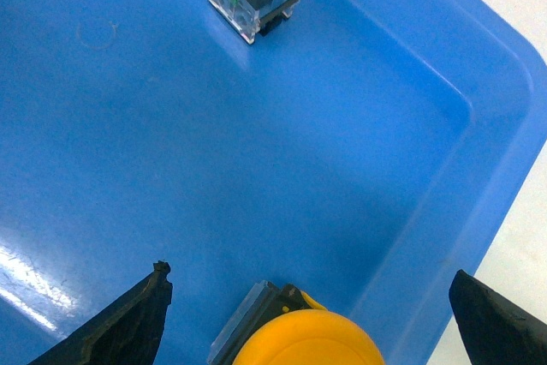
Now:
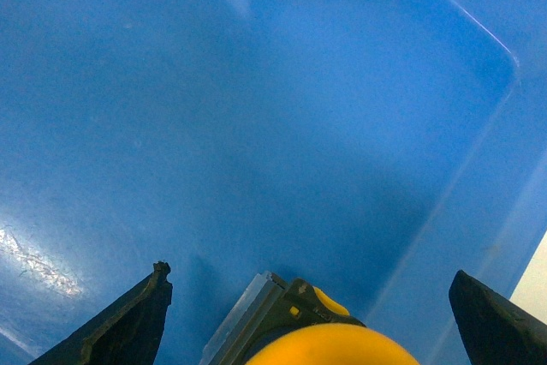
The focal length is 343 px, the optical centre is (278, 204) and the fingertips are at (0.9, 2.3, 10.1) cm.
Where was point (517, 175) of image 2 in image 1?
[469, 198]
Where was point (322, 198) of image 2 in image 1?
[314, 216]
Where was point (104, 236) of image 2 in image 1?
[129, 251]
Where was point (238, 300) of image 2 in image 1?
[240, 304]
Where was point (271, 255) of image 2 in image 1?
[268, 266]
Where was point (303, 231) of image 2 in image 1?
[297, 245]
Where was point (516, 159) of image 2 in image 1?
[470, 186]
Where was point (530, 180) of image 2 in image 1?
[478, 203]
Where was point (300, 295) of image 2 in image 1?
[290, 296]
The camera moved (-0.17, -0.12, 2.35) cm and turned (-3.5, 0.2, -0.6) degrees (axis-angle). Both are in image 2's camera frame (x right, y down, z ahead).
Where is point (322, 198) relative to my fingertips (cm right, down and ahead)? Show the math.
Match in image 1: (314, 216)
Lens distortion: small
Corrected for the turn = (314, 216) rotated by (3.5, -0.2, 0.6) degrees = (313, 195)
Shift in x = 313 - 322 = -9 px, too small to triangulate
Estimated depth ≈ 13.1 cm
Right of the camera = (x - centre x) * depth / focal length = (322 - 278) * 13.1 / 343 = 1.7 cm
Down from the camera = (y - centre y) * depth / focal length = (198 - 204) * 13.1 / 343 = -0.2 cm
Offset = (right, down, depth) - fingertips = (1.7, -0.2, 13.1) - (0.9, 2.3, 10.1) = (0.8, -2.5, 3.0) cm
Would the fingertips close on that exact spot? no
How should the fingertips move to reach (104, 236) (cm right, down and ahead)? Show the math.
Match in image 1: (129, 251)
Lens distortion: small
Corrected for the turn = (129, 251) rotated by (3.5, -0.2, 0.6) degrees = (128, 228)
Shift in x = 128 - 104 = 24 px
Pixels from centre = 128 - 278 = -150 px
Depth = (focal length * move right - pixels from centre * move ahead) / shift = (343 * (-0.17) - (-150) * 2.35) / 24 = (-58.31 - (-352.5)) / 24 = 294.19 / 24 = 12.3 cm
Right of the camera = (x - centre x) * depth / focal length = (104 - 278) * 12.3 / 343 = -6.2 cm
Down from the camera = (y - centre y) * depth / focal length = (236 - 204) * 12.3 / 343 = 1.1 cm
Offset = (right, down, depth) - fingertips = (-6.2, 1.1, 12.3) - (0.9, 2.3, 10.1) = (-7.1, -1.2, 2.2) cm
Would the fingertips close on that exact spot? no
